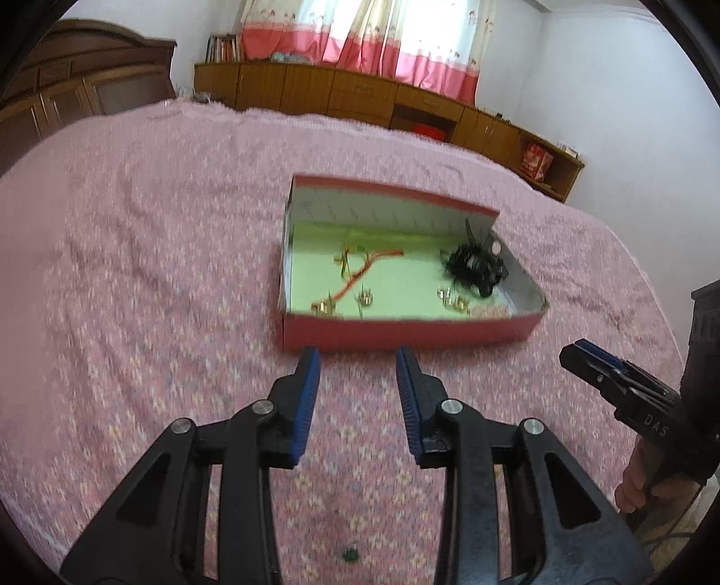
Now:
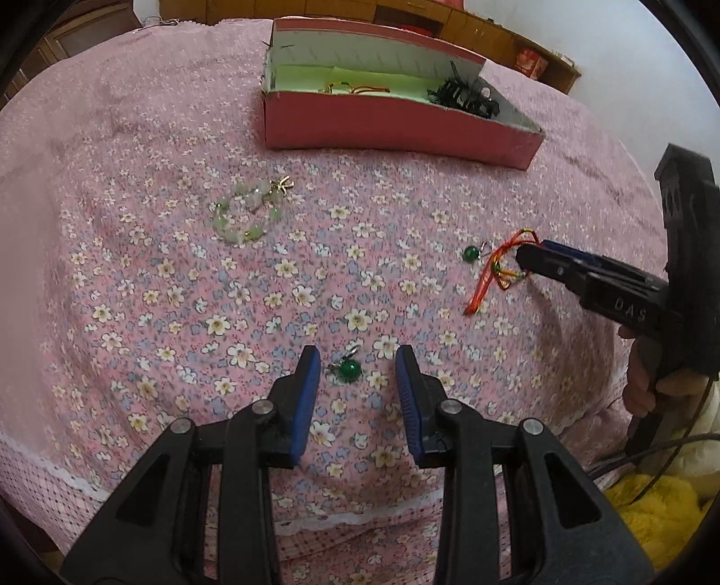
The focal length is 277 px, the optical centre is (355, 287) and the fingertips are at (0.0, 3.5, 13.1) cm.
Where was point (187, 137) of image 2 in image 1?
[207, 319]
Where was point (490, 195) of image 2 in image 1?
[486, 386]
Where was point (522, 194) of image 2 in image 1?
[519, 372]
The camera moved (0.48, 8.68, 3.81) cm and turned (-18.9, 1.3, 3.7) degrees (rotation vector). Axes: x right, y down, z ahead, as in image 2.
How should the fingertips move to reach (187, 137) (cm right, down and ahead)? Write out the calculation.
Same point in image 1: (207, 319)
Lens distortion: too large to triangulate
Estimated depth ≈ 17.1 cm
Right of the camera ≈ -13.8 cm
Down from the camera ≈ -12.2 cm
Offset = (right, down, depth) - fingertips = (-13.8, -12.2, 17.1) - (0.0, 3.5, 13.1) = (-13.8, -15.7, 4.0) cm
If I closed now, would that point be between the fingertips? no
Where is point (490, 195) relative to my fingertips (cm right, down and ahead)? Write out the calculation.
Same point in image 1: (486, 386)
Lens distortion: too large to triangulate
Estimated depth ≈ 21.0 cm
Right of the camera ≈ 11.6 cm
Down from the camera ≈ -7.9 cm
Offset = (right, down, depth) - fingertips = (11.6, -7.9, 21.0) - (0.0, 3.5, 13.1) = (11.6, -11.4, 7.9) cm
If I closed now, would that point be between the fingertips? no
